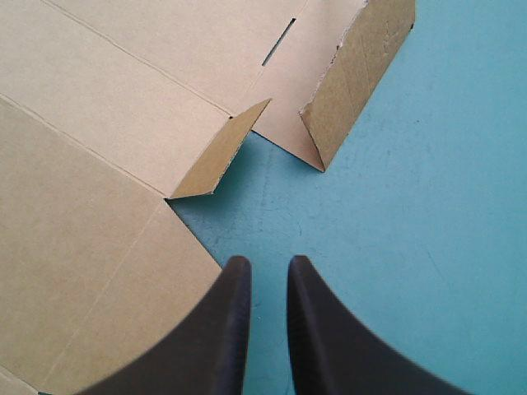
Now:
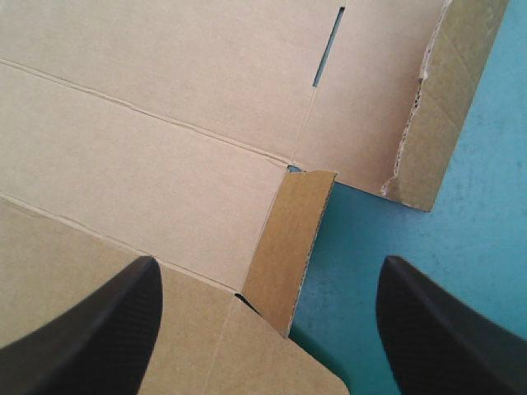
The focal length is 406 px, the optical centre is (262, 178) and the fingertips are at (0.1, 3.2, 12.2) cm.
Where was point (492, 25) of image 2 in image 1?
[388, 52]
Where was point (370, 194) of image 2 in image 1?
[287, 151]
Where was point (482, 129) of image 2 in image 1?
[369, 124]
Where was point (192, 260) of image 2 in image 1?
[134, 166]
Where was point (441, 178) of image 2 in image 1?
[337, 148]
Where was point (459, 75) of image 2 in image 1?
[361, 68]
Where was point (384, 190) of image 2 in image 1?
[301, 110]
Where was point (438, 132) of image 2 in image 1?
[341, 100]
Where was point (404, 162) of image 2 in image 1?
[318, 97]
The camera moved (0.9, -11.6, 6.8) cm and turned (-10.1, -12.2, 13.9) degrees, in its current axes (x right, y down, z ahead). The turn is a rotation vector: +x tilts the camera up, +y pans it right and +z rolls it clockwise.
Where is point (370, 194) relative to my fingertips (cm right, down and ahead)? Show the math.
Match in image 1: (287, 151)
Lens distortion: small
Corrected for the turn = (287, 151) rotated by (10.1, 12.2, -13.9) degrees = (361, 59)
Disparity in y = 59 − 194 = -135 px
Pixels from centre = 59 − 178 = -119 px
Depth = (focal length × move down − pixels from centre × move ahead) ÷ disparity = (406 × (-11.6) − (-119) × 6.8) ÷ (-135) = (-4709.6 − (-809.2)) ÷ (-135) = -3900.4 ÷ (-135) = 28.9 cm
Right of the camera = (x − centre x) × depth ÷ focal length = (370 − 262) × 28.9 ÷ 406 = 7.7 cm
Down from the camera = (y − centre y) × depth ÷ focal length = (194 − 178) × 28.9 ÷ 406 = 1.1 cm
Offset = (right, down, depth) − fingertips = (7.7, 1.1, 28.9) − (0.1, 3.2, 12.2) = (7.6, -2.1, 16.7) cm
If I closed now, would that point be between the fingertips? no
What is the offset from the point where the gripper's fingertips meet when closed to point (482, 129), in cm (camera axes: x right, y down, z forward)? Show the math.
Match in image 1: (369, 124)
Lens distortion: small
Corrected for the turn = (369, 124) rotated by (10.1, 12.2, -13.9) degrees = (447, 2)
Disparity in y = 2 − 129 = -127 px
Pixels from centre = 2 − 178 = -176 px
Depth = (focal length × move down − pixels from centre × move ahead) ÷ disparity = (406 × (-11.6) − (-176) × 6.8) ÷ (-127) = (-4709.6 − (-1196.8)) ÷ (-127) = -3512.8 ÷ (-127) = 27.7 cm
Right of the camera ≈ 14.8 cm
Down from the camera ≈ -3.3 cm
Offset = (right, down, depth) − fingertips = (14.8, -3.3, 27.7) − (0.1, 3.2, 12.2) = (14.7, -6.5, 15.5) cm
If I closed now, would that point be between the fingertips? no
